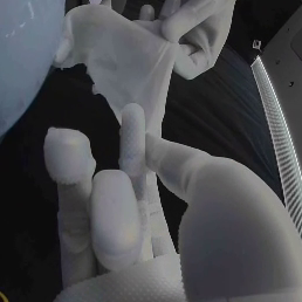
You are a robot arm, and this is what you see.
**Question:** What's the distance from my viewpoint to the point at (276, 31), in m? Reply in plain English.
**Answer:** Somewhere near 1.79 metres.

**Question:** Work out which of the point at (299, 163) and the point at (294, 33) is closer to the camera. Reply in plain English.
**Answer:** Closer: the point at (299, 163)

**Question:** Along the viewing direction, how far away is the point at (204, 110), in m? Reply in plain English.
**Answer:** Approximately 1.02 metres.

**Question:** Using depth, how far is the point at (295, 95) from the point at (276, 31), in m? Reply in plain English.
**Answer:** Approximately 1.27 metres.

**Question:** The point at (251, 124): less than 0.71 metres from camera? Yes or no?
**Answer:** No

**Question:** From where this photo was taken, how far away is the point at (263, 160), in m? Reply in plain English.
**Answer:** The camera is 1.12 metres from the point at (263, 160).

